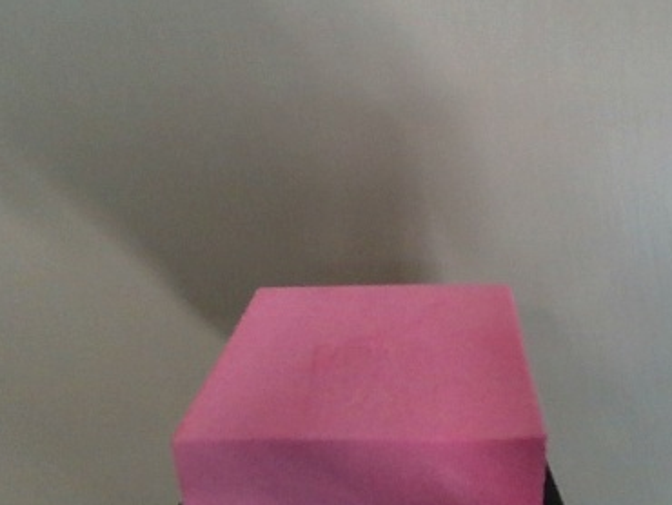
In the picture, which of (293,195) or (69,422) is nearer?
(293,195)

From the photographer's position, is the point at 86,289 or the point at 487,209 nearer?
the point at 487,209

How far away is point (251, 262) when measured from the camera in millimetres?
219

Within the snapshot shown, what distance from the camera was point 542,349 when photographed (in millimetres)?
212

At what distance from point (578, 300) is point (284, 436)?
0.123 meters

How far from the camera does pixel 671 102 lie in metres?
0.179

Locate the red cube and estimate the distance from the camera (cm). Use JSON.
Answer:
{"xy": [364, 480], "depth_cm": 11.3}

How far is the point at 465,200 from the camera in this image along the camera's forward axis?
0.655ft

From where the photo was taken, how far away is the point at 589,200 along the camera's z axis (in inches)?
7.60

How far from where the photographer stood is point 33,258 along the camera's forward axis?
0.231m

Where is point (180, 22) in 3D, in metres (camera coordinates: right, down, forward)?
(-0.041, -0.062, 0.196)

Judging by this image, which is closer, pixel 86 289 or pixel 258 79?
pixel 258 79

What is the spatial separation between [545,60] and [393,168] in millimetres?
51

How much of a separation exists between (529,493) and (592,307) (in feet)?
0.353

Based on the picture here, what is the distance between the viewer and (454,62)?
18.6 cm

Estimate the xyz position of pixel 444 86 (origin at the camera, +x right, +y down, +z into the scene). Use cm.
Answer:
(3.0, -4.5, 18.9)

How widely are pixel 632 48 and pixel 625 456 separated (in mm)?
130

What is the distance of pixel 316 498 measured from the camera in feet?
0.379
